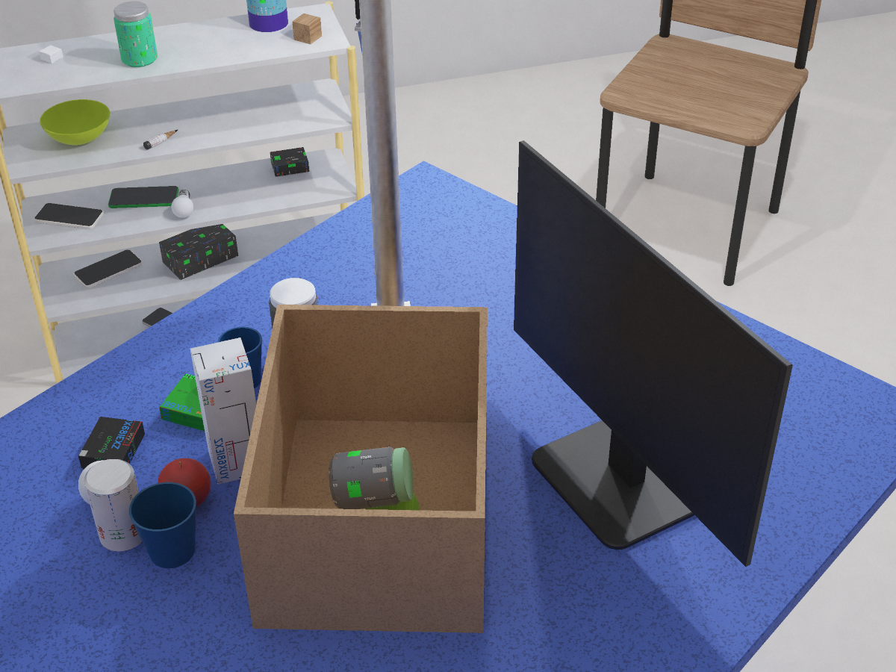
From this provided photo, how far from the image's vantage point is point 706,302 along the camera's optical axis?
1.535 meters

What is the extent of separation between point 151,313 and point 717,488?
2087 millimetres

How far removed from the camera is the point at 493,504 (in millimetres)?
1871

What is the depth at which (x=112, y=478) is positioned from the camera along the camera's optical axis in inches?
68.81

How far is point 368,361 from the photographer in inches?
75.65

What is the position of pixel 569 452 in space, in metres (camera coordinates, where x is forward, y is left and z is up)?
(1.935, -0.179, -0.171)

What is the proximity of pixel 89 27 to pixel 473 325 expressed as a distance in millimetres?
2472

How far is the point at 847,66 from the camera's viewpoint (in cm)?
439.4

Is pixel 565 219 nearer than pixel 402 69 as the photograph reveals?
Yes

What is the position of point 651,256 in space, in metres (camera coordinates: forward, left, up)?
(1.607, -0.249, 0.097)

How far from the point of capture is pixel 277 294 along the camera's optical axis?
2025 millimetres

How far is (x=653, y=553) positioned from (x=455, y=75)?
2816mm

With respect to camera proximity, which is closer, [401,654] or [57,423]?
[401,654]

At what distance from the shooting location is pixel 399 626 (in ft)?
5.562

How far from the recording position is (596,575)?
1.770 metres

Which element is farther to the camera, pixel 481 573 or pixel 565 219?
pixel 565 219

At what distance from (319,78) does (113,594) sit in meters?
2.728
